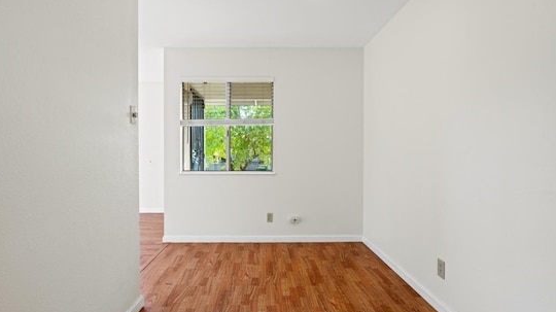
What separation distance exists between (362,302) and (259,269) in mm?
1045

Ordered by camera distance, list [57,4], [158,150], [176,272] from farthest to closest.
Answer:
[158,150] > [176,272] > [57,4]

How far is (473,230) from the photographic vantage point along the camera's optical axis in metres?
1.79

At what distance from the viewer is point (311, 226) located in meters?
3.71

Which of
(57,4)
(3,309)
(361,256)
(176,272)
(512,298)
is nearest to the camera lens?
(3,309)

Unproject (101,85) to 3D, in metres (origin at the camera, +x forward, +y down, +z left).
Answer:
(1.55, -0.41, 1.04)

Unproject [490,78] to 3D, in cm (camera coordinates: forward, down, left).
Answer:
(167, -46, -126)

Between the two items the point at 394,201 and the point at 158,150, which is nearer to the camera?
the point at 394,201

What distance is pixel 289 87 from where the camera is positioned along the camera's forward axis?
3697mm

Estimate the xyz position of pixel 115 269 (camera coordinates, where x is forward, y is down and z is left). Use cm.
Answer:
(168, 72, 104)

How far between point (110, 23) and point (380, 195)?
3.05 m

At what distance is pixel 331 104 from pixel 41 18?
3126mm

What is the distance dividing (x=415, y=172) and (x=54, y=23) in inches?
105

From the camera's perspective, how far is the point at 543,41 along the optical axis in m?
1.37

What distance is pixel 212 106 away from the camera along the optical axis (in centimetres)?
372

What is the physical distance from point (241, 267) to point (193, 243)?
3.48 feet

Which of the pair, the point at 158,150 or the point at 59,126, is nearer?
the point at 59,126

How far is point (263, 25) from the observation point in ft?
9.91

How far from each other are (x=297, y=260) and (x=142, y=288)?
1.58 m

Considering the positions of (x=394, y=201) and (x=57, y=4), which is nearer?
(x=57, y=4)

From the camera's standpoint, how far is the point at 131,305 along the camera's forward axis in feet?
6.19

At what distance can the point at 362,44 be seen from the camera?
3.65 metres

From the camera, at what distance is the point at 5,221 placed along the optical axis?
939mm
